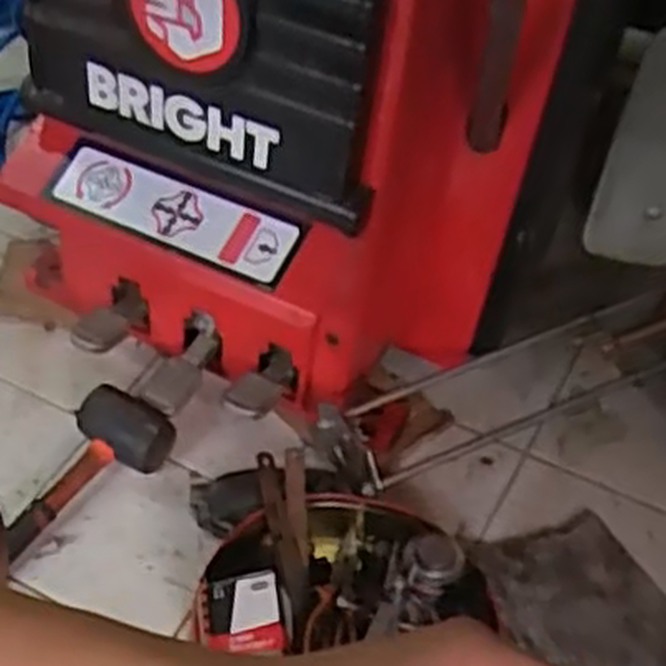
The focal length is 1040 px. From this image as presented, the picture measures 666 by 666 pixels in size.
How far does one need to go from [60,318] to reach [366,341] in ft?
1.131

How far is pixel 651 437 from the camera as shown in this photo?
3.594 ft

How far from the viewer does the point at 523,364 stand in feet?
3.683

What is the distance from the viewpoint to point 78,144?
954 mm

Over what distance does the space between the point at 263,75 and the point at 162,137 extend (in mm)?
131

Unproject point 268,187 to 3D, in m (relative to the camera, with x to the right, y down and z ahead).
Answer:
(-0.057, -0.121, 0.899)

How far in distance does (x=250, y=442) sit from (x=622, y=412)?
1.245ft

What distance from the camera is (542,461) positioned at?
108.8 cm

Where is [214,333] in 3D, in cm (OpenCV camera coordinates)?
(-12.3, 0.1, 106.3)

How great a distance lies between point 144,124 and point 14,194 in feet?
0.476

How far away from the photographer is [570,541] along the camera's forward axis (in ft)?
3.296

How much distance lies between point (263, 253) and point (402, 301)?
0.229 metres

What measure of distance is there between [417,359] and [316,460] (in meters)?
0.168

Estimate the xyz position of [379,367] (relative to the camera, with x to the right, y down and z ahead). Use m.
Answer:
(0.047, 0.040, 1.146)

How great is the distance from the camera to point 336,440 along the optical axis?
0.994 m

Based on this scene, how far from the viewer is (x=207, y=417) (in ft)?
3.508

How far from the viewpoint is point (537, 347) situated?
111.3cm

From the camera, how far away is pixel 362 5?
76.2 centimetres
